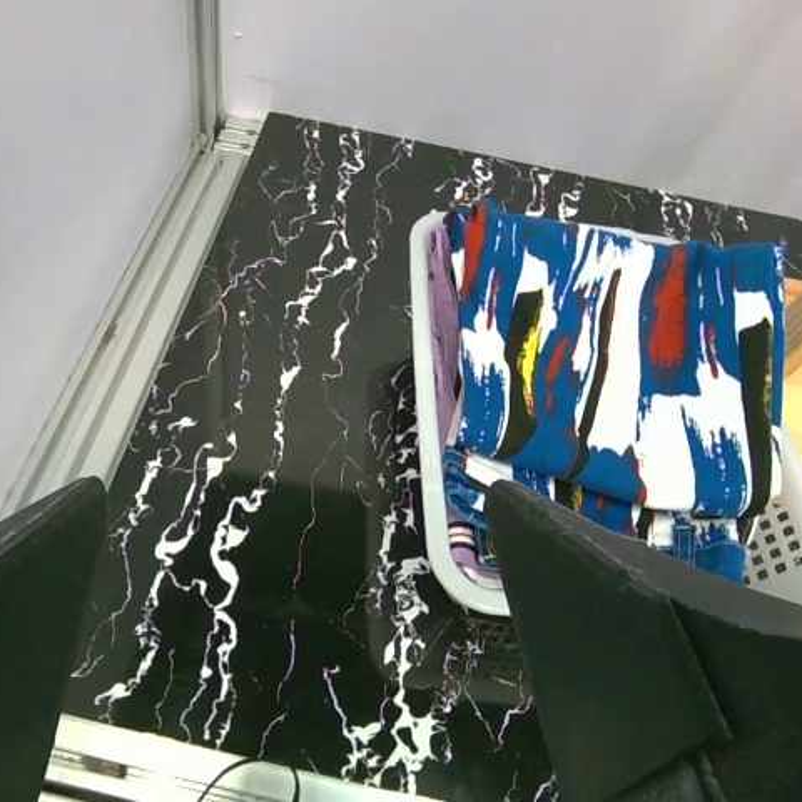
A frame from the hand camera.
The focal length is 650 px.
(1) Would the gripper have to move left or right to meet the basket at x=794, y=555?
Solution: Right.
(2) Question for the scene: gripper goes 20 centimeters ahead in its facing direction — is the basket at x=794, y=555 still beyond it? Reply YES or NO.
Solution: NO.
